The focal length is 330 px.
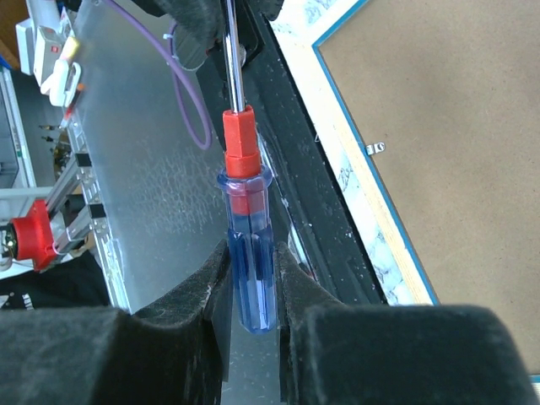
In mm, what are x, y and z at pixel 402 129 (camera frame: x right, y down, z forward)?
(104, -61, 264)

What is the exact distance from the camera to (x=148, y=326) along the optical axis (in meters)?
0.042

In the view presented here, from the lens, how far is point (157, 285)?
560 millimetres

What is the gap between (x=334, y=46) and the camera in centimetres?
29.5

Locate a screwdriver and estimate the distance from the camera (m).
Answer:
(245, 210), 0.123 m

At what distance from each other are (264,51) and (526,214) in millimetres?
289

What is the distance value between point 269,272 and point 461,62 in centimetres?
21.0

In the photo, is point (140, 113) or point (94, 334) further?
point (140, 113)

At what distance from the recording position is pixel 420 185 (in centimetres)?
25.9

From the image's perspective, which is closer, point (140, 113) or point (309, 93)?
point (309, 93)

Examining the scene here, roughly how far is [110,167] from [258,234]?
60.0 centimetres

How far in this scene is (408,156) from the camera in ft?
0.862

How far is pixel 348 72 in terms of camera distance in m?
0.289

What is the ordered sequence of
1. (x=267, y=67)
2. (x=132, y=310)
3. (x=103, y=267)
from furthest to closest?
(x=103, y=267)
(x=132, y=310)
(x=267, y=67)

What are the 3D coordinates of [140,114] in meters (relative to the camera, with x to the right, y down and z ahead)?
(-0.218, -0.150, 0.543)

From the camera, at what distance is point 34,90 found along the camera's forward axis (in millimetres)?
1995

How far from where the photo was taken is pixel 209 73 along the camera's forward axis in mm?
421

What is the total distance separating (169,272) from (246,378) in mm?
204
